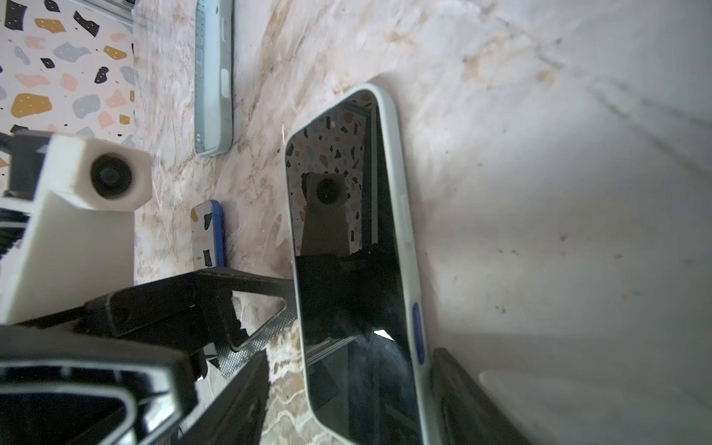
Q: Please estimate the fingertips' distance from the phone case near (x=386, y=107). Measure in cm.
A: 9.5
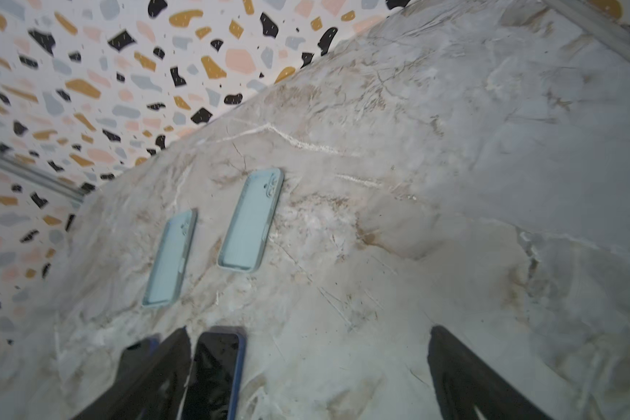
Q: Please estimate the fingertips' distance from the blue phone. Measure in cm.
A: 23.8
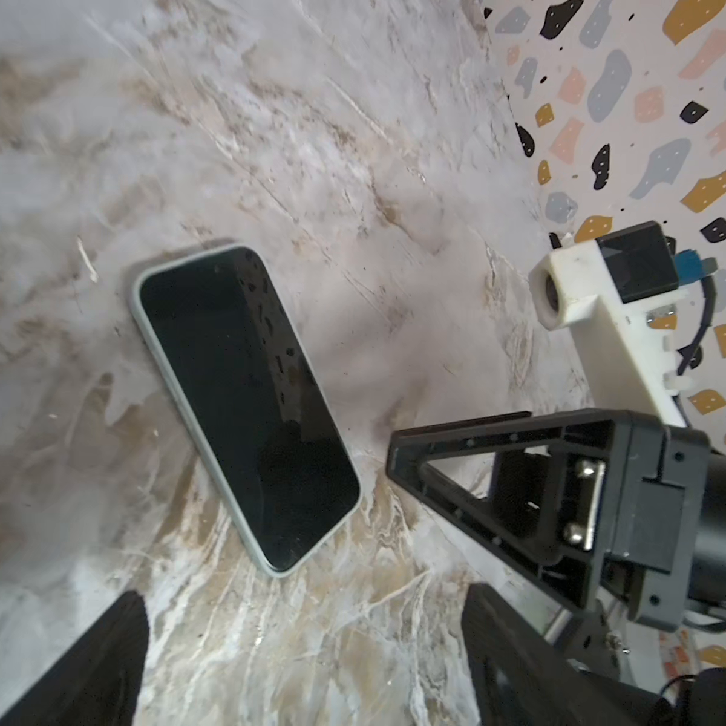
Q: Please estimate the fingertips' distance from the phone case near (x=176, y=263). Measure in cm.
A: 15.5
